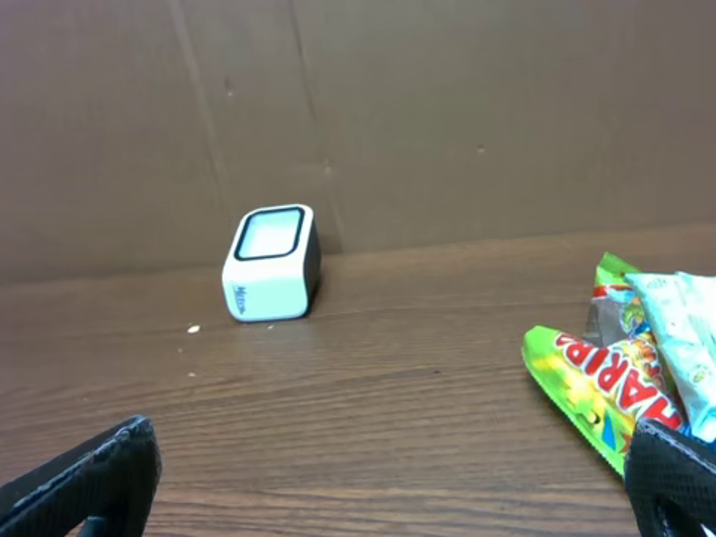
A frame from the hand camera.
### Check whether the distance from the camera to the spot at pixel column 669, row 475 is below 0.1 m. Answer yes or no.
yes

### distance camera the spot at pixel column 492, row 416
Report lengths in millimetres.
It's 341 mm away.

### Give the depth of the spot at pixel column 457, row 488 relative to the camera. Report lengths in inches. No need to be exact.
It's roughly 12 in from the lens.

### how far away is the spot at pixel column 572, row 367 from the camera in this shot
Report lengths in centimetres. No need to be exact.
Its depth is about 31 cm.

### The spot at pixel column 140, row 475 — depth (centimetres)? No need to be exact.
I'd say 9 cm.

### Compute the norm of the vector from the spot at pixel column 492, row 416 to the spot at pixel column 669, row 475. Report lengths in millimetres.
They're about 276 mm apart.

